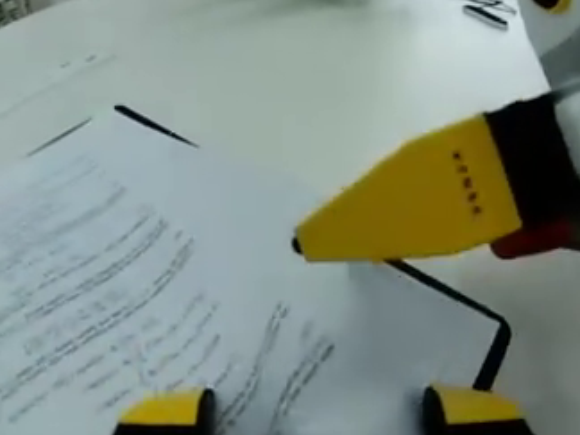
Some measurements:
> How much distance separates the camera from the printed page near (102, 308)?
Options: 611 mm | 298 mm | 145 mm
145 mm
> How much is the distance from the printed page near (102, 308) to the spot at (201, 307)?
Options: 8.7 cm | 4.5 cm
4.5 cm
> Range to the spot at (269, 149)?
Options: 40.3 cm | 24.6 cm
24.6 cm
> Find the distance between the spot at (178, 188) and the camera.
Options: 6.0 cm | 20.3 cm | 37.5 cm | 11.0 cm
20.3 cm
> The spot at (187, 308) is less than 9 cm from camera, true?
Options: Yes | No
No
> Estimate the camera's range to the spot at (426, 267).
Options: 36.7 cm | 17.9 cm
17.9 cm
